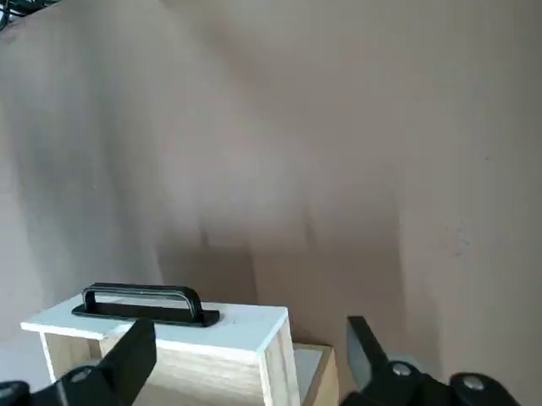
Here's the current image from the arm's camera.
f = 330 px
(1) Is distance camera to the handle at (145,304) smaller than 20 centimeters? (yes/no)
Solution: No
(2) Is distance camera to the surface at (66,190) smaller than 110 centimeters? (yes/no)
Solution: Yes
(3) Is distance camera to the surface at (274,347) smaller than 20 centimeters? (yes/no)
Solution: No
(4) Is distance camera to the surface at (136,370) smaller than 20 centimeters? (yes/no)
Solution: Yes
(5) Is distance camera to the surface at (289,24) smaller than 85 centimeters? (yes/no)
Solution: Yes
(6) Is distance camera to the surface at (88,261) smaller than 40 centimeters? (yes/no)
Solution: No
